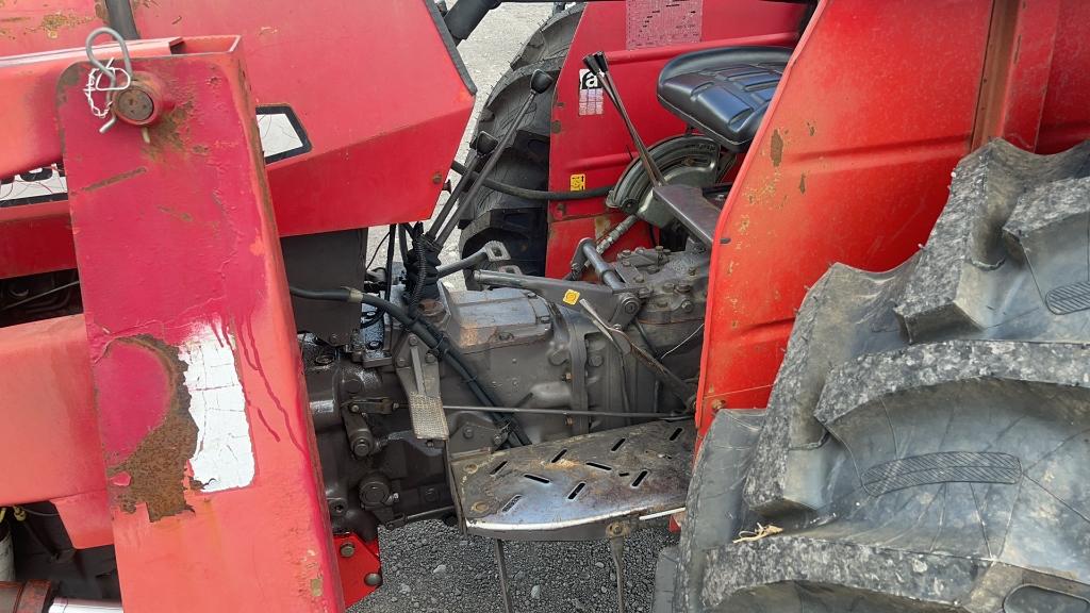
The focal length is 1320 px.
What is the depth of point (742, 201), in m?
2.292
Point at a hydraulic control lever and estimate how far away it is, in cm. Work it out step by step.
Pixel: (490, 166)
Endpoints: (438, 243), (546, 72)
Apparent span = √((546 - 438)² + (243 - 72)²) = 202 px
Actual span ≈ 46.3 cm
Depth = focal length × actual span / apparent span = 1320 × 46.3 / 202 = 302.6 cm
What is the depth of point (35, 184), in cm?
217.8
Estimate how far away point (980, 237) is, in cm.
201.5
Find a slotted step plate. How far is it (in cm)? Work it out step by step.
Pixel: (576, 483)
Endpoints: (462, 506), (691, 460)
Apparent span = √((691 - 462)² + (506 - 460)²) = 234 px
Actual span ≈ 47.4 cm
Depth = focal length × actual span / apparent span = 1320 × 47.4 / 234 = 267.4 cm
